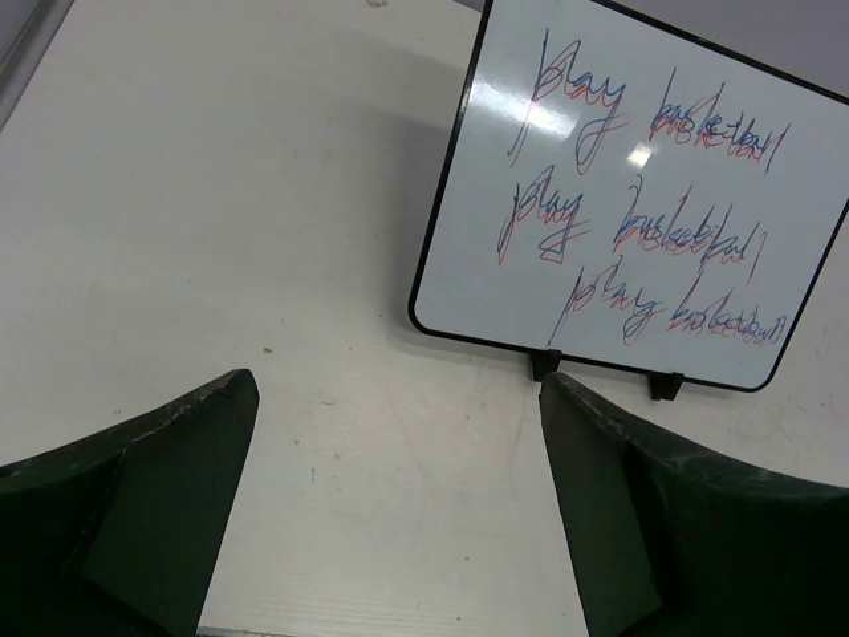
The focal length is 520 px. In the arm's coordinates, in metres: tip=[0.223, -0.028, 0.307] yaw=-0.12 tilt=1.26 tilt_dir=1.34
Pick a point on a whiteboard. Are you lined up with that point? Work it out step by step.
Whiteboard: at (641, 202)
Going straight down, the gripper lands at: (279, 467)
Offset right in the picture: about 0.280 m
Offset up in the picture: about 0.230 m
Picture right, in the arm's axes = (cos(yaw), sin(yaw)) = (cos(-0.12), sin(-0.12)) = (0.993, -0.120)
Picture up, in the arm's axes = (-sin(yaw), cos(yaw)) = (0.120, 0.993)
Move = offset right * picture right + offset up * picture up = 0.280 * (0.993, -0.120) + 0.230 * (0.120, 0.993) = (0.306, 0.195) m
Goal = tip + move = (0.223, -0.028) + (0.306, 0.195) = (0.529, 0.167) m
Length of the move = sqrt(0.306^2 + 0.195^2) = 0.363 m
Lined up (within 0.02 m)? 0.363 >= 0.02, so no
